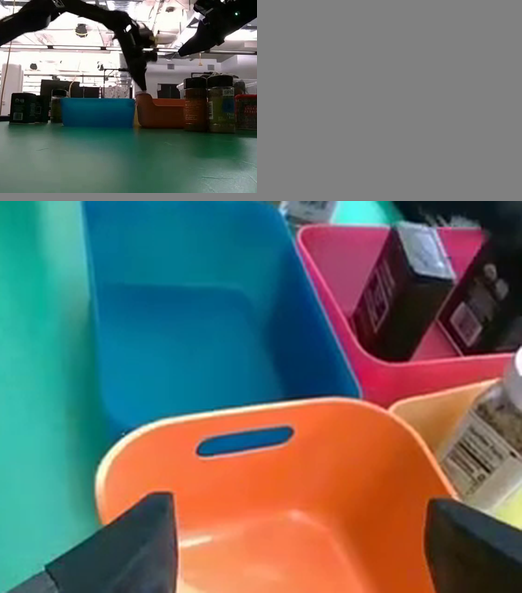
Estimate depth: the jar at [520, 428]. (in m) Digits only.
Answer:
0.277
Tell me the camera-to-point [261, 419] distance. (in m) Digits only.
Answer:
0.262
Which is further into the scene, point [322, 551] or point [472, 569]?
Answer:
point [322, 551]
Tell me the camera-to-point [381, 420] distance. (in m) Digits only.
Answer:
0.277
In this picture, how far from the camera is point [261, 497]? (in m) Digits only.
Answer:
0.306
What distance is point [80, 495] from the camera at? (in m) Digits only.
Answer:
0.307
